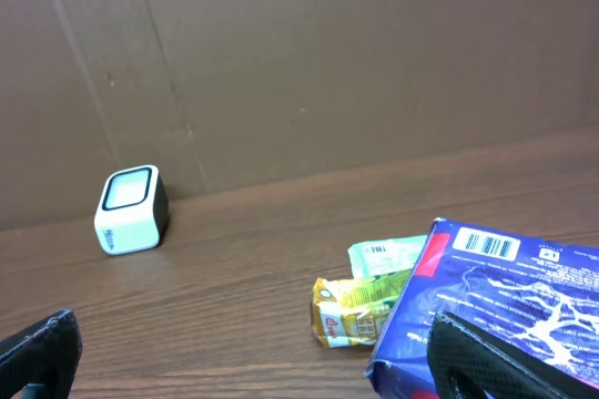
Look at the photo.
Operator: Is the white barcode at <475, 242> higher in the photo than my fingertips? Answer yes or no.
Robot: Yes.
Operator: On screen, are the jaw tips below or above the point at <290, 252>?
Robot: The jaw tips appear below the point at <290, 252> in the picture.
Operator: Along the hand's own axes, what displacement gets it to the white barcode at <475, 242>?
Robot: Measured from the fingertips in gripper coordinates, the white barcode at <475, 242> lies 13.8 cm right, 4.6 cm down and 11.9 cm forward.
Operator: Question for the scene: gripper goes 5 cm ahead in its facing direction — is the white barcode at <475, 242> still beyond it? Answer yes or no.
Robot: Yes
